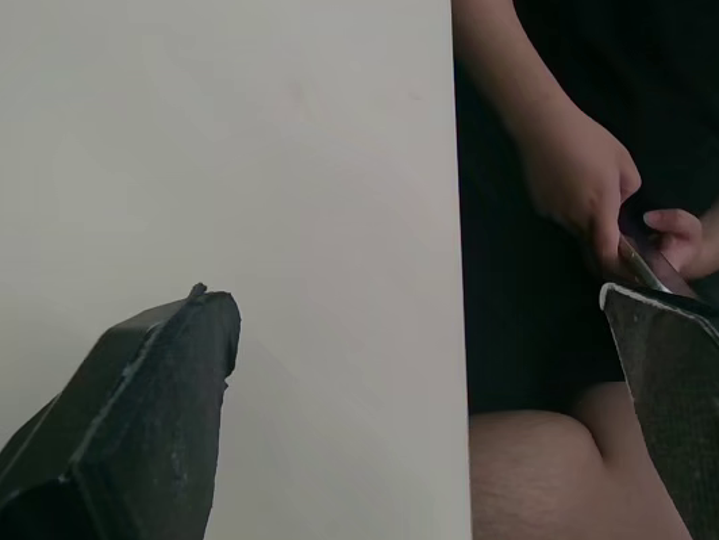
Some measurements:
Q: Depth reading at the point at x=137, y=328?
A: 2.9 in
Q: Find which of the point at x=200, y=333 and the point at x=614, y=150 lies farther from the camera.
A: The point at x=614, y=150
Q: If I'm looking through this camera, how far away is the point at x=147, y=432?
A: 2.5 in
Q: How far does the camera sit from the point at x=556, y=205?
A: 18.5 in
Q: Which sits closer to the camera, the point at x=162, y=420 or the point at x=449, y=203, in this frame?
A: The point at x=162, y=420
